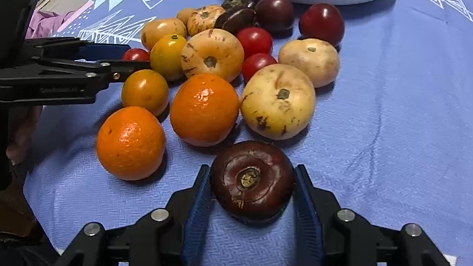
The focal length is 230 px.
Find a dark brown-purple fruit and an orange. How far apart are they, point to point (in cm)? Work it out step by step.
Dark brown-purple fruit: at (252, 174), depth ≈ 11.1 cm
Orange: at (130, 142), depth ≈ 11.8 cm
Gap in the image plane ≈ 7.0 cm
Depth gap = 11.8 - 11.1 = 0.7 cm
Straight-line distance = √(gap in the image plane² + depth gap²) = √(7.0² + 0.7²) = 7.0 cm
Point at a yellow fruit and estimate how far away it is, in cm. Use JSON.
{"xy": [165, 61], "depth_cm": 17.1}
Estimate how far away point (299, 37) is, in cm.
21.0
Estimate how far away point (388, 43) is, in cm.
19.5
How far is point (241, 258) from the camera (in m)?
0.108
